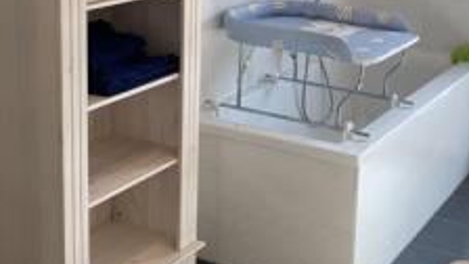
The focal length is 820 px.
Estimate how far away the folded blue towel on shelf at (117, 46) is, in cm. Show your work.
Edges: (87, 44), (146, 44)
Physical size ≈ 16.7 cm
Size in the image = 146 - 87 = 59 px
Depth = focal length × physical size / size in the image = 820 × 16.7 / 59 = 232.1 cm
